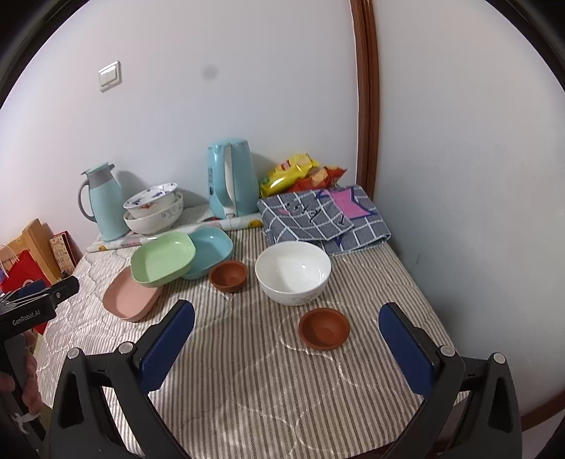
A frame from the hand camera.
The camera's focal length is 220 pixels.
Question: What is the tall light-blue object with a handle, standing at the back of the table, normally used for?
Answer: Holding and pouring drinks

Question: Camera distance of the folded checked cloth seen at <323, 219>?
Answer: 0.487 metres.

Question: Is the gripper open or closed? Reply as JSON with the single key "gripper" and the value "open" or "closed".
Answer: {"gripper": "open"}

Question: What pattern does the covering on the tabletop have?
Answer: Thin wavy stripes

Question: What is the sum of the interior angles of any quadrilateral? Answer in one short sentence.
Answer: The interior angles of a quadrilateral add up to 360 degrees.

